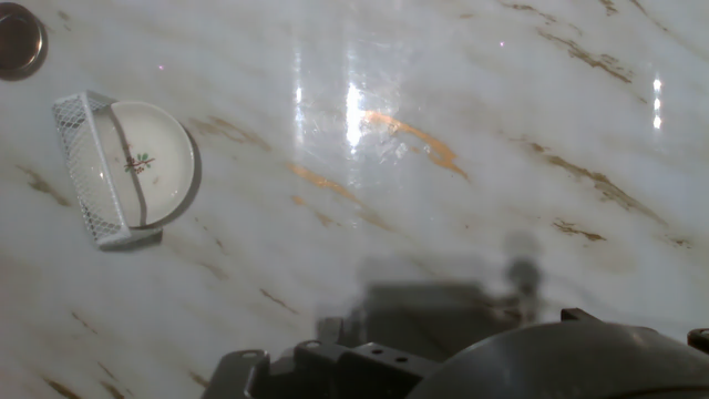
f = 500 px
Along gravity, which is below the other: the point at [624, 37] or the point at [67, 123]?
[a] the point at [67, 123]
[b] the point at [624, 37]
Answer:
b
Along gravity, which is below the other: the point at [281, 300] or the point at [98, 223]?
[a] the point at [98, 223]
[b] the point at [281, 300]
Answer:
b
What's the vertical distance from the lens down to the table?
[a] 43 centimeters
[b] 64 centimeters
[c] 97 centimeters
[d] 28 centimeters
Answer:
a
